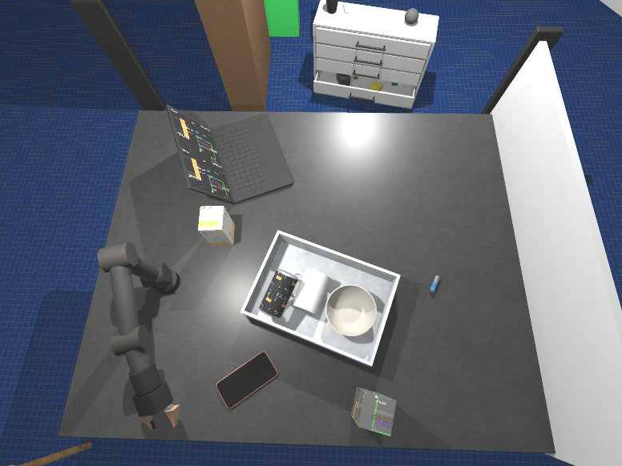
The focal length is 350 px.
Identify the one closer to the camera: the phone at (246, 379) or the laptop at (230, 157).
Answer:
the phone
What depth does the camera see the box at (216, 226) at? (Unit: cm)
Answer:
98.9cm
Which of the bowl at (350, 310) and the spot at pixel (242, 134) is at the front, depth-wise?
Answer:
the bowl at (350, 310)
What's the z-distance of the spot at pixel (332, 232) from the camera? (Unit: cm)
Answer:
112.5cm
